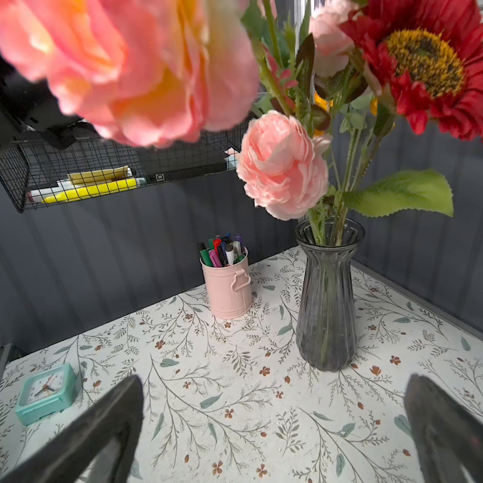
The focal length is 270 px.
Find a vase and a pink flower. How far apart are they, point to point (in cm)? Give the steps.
Vase: pixel (327, 341), depth ≈ 40.9 cm
Pink flower: pixel (281, 166), depth ≈ 19.4 cm
Offset across the image ≈ 20.6 cm
Depth offset = 40.9 - 19.4 = 21.5 cm
Straight-line distance = sqrt(offset across the image^2 + depth offset^2) = sqrt(20.6^2 + 21.5^2) = 29.8 cm
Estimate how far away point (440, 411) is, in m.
0.08
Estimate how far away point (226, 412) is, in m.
0.39
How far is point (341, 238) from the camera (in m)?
0.39
